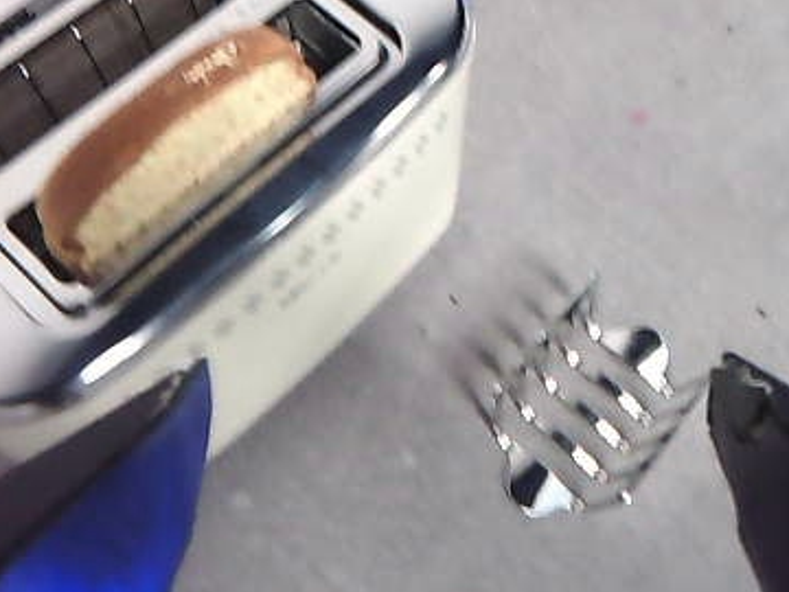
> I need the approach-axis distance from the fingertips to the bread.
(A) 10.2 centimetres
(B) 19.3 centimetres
B
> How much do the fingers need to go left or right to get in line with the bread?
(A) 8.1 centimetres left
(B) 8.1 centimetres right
A
